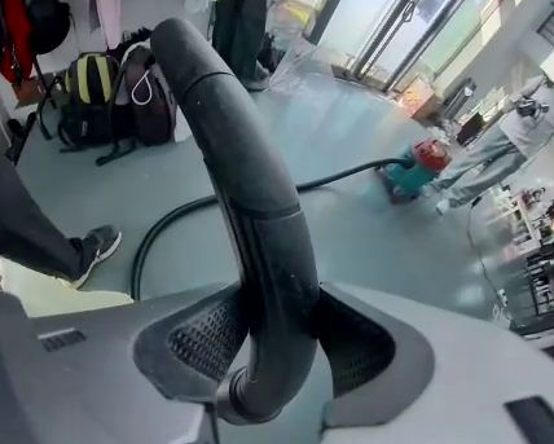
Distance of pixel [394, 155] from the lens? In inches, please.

about 62.7 in

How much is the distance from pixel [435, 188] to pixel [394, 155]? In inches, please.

about 23.9 in

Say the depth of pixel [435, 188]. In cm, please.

about 164.7 cm

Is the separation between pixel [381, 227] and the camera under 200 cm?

yes

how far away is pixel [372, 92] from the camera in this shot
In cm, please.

about 210.2 cm

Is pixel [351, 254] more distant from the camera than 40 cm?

yes

